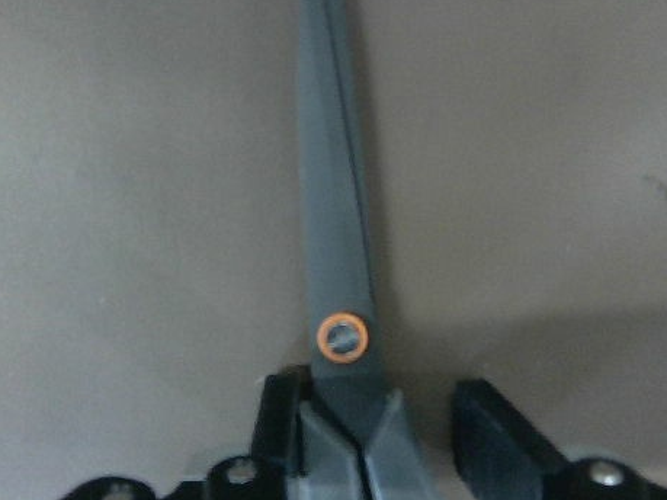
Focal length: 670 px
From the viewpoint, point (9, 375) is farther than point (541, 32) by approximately 21 millimetres.
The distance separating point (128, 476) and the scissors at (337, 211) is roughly 79 millimetres.
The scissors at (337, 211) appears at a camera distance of 137 millimetres.
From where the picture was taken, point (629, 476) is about 111 millimetres away.
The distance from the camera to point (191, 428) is 153 millimetres.
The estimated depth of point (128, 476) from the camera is 157 millimetres.
